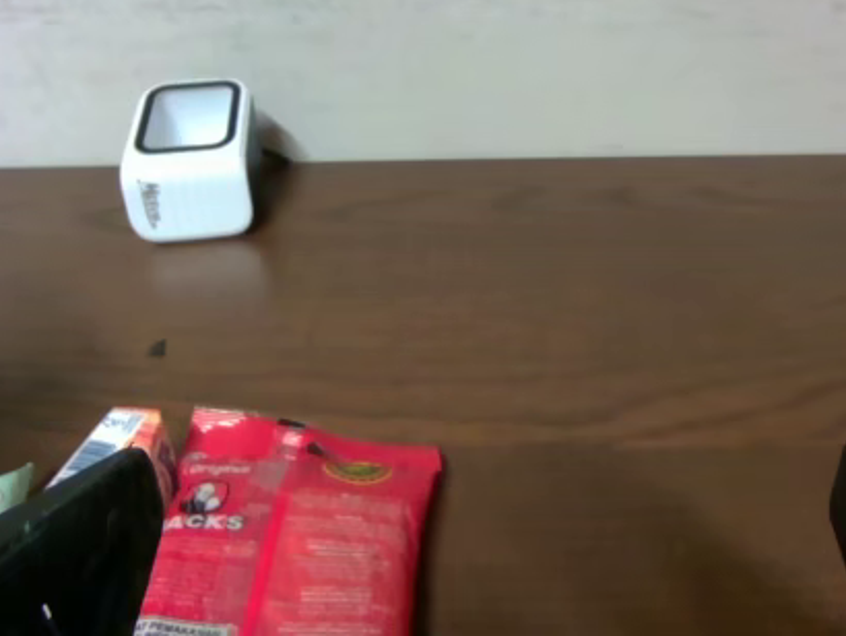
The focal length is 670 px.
**Question:** Horizontally speaking, is the red snack packet right of the tool tip?
A) No
B) Yes
**Answer:** A)

**Question:** Along the approach direction, how far is the red snack packet past the fingertips?
A) 9.6 centimetres
B) 19.1 centimetres
**Answer:** A)

**Question:** wrist cam says up or down from the tool axis for the red snack packet?
A) up
B) down
**Answer:** B)

